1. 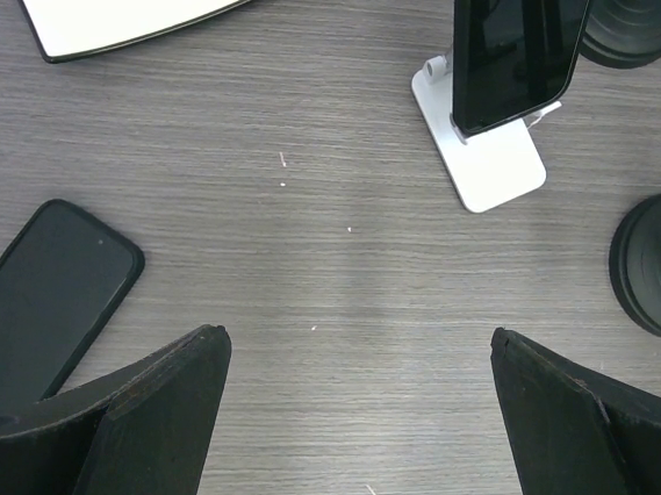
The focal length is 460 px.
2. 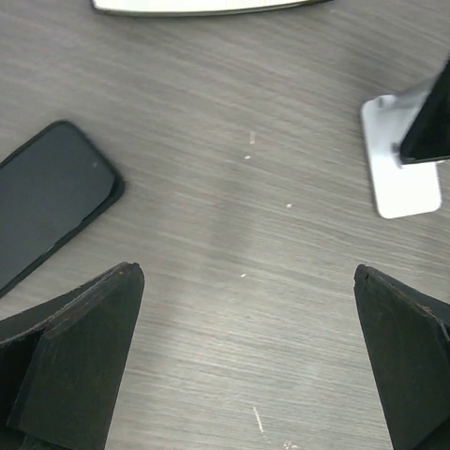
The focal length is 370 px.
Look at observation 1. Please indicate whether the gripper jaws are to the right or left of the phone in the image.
Left

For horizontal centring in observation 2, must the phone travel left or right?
Right

